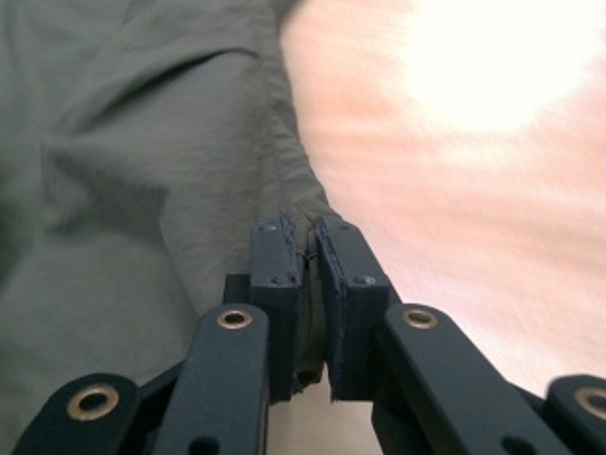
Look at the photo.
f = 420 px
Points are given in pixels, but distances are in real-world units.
Operator: What is the distance between the spot at pixel column 573, row 96 and the spot at pixel column 480, row 158, measured point to point?
Robot: approximately 5.3 centimetres
Operator: What is the distance between the spot at pixel column 257, row 385 and the spot at pixel column 370, row 142, measured point to point?
Robot: approximately 13.7 centimetres
Operator: What is the distance between the spot at pixel column 449, row 216 and the spot at pixel column 201, row 160, measured point to point?
Robot: approximately 9.1 centimetres
Operator: What depth would a depth sensor at the camera report for the spot at pixel column 480, row 158?
Robot: approximately 16.6 centimetres
Operator: Camera distance of the spot at pixel column 449, row 216?
Robot: approximately 15.5 centimetres
Operator: Tell me if the spot at pixel column 201, row 160 is nearer to the camera than 7 centimetres. True or false?
Robot: false
Operator: I'd like the distance from the camera to the spot at pixel column 370, row 142.
Robot: approximately 17.7 centimetres
Operator: Is the spot at pixel column 8, row 244 further away from the camera than the spot at pixel column 257, row 385? True or false?
Robot: true
